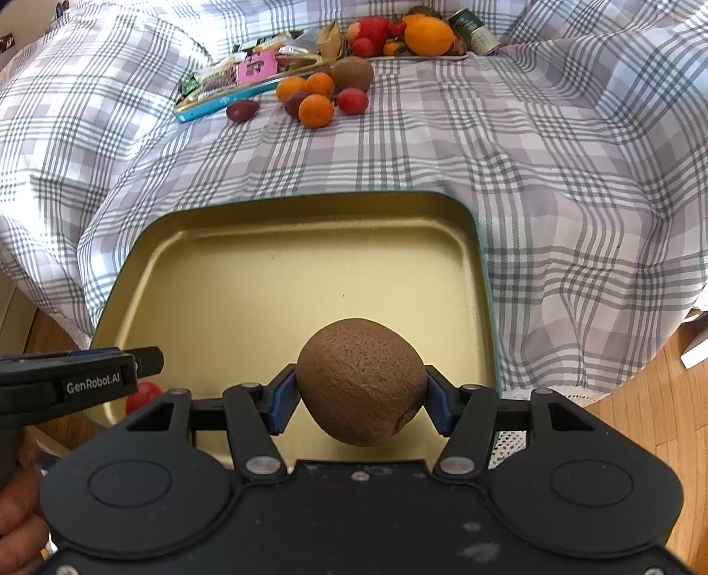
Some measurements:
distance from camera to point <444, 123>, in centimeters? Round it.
Close to 31 centimeters.
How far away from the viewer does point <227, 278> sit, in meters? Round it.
About 0.27 meters from the camera.
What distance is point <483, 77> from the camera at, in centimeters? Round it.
It's about 36 centimeters away.
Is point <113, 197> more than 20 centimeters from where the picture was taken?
yes
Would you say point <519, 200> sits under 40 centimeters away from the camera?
yes
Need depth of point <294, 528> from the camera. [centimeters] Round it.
Depth: 4 centimeters.
